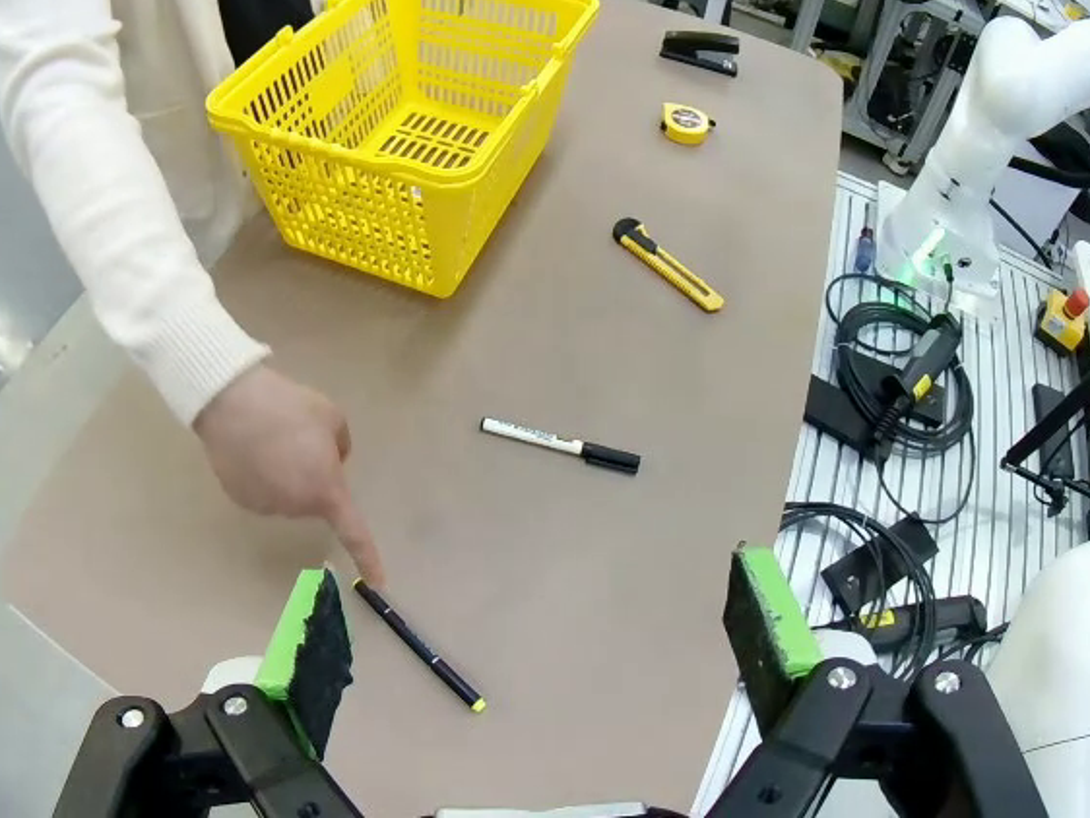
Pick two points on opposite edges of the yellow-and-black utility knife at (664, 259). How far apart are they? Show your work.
True span ≈ 13.9 cm
Endpoints: (618, 224), (722, 305)
Apparent span = √((722 - 618)² + (305 - 224)²) = 132 px
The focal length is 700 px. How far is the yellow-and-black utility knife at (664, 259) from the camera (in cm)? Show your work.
Distance from the camera = focal length × true span / apparent span = 700 × 13.9 / 132 = 73.7 cm
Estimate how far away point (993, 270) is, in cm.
88.4
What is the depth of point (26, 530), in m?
0.498
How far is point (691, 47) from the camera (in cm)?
94.4
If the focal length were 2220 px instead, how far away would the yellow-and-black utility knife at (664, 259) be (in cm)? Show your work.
Distance from the camera = focal length × true span / apparent span = 2220 × 13.9 / 132 = 233.8 cm
